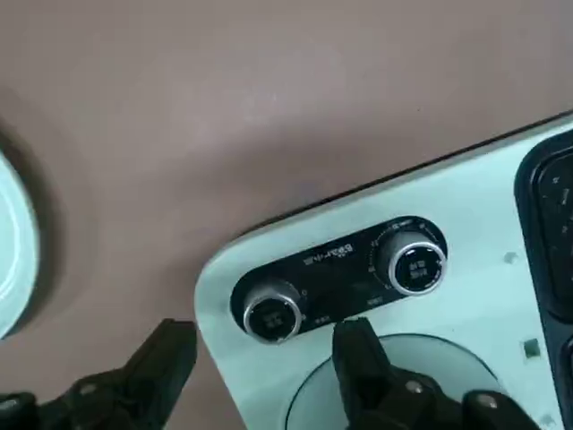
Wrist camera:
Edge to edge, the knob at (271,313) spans 0.032 m.
